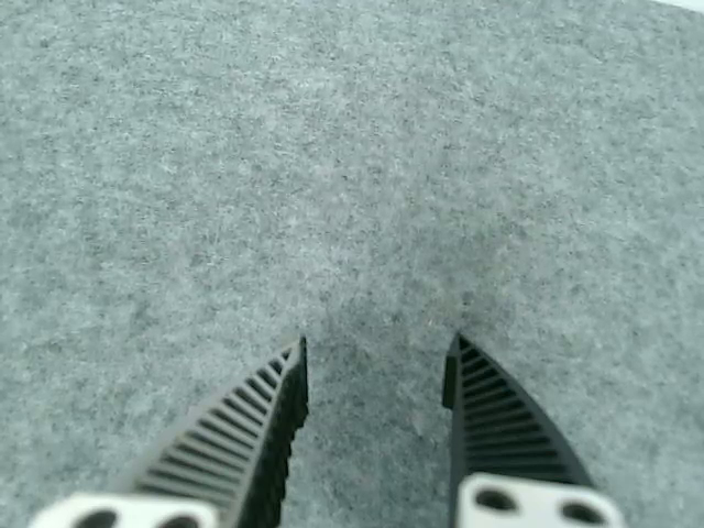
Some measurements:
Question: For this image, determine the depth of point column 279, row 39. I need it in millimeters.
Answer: Around 209 mm

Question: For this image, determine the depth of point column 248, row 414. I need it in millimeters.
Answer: Around 101 mm

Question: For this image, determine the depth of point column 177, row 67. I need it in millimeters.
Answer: Around 197 mm

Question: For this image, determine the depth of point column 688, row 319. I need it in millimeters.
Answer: Around 186 mm

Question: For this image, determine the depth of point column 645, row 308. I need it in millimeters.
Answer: Around 186 mm

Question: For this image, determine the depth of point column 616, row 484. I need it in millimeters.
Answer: Around 169 mm

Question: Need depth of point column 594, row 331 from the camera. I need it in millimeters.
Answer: Around 181 mm

